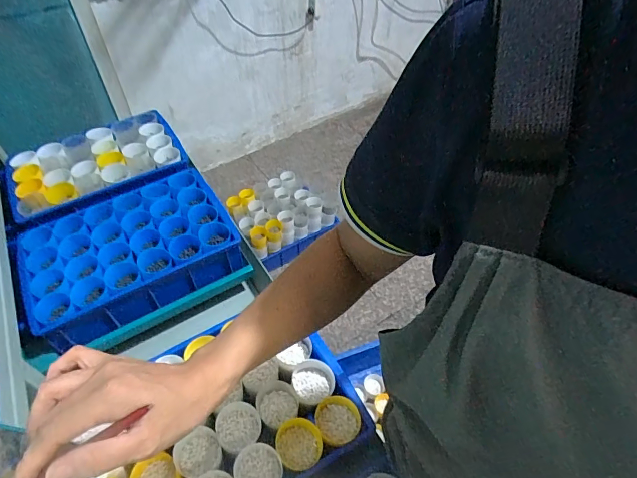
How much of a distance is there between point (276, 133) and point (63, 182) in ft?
4.17

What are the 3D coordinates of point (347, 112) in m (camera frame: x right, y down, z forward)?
(0.148, -0.683, 2.161)

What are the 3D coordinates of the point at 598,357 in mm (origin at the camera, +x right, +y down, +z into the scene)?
(134, 57, 203)

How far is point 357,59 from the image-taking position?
198.7 cm

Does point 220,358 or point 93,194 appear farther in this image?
point 93,194

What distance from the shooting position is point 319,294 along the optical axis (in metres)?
0.39

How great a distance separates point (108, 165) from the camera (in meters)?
0.87

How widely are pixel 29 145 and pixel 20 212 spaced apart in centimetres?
62.2

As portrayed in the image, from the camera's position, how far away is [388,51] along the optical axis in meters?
2.07

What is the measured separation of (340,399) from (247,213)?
100.9 cm

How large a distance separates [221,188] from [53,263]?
3.835 feet

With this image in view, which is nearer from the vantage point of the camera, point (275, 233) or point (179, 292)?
point (179, 292)

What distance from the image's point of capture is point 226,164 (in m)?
1.93

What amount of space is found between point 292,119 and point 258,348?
180.6cm

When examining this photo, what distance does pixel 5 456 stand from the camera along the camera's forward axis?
1.100 ft

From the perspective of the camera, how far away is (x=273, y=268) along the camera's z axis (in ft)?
5.15

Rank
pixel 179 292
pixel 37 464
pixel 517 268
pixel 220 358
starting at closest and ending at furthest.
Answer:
pixel 517 268 → pixel 37 464 → pixel 220 358 → pixel 179 292

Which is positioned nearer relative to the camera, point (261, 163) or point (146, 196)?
point (146, 196)

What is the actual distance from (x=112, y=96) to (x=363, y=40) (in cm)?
120.5

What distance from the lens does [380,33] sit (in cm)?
196.9

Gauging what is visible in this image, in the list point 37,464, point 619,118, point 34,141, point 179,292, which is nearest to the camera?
point 619,118

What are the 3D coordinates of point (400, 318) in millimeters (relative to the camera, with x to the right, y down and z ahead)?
(289, 288, 1456)

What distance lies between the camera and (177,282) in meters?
0.75
